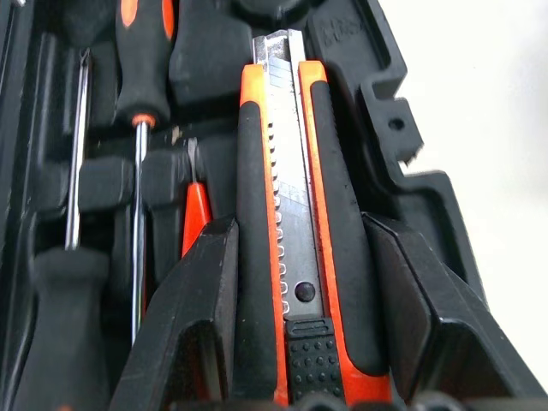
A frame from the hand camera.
Behind the point at (296, 276), at a greater camera distance, sits the point at (387, 30), by 35 mm.
The direct distance between the point at (296, 276) and the orange-black utility knife @ (294, 231) works out to 12 mm.
The thin red-orange tester screwdriver @ (195, 215) sits 108 mm from the camera.
The actual distance between the thin red-orange tester screwdriver @ (195, 215) and the point at (53, 19) is close to 117 mm.
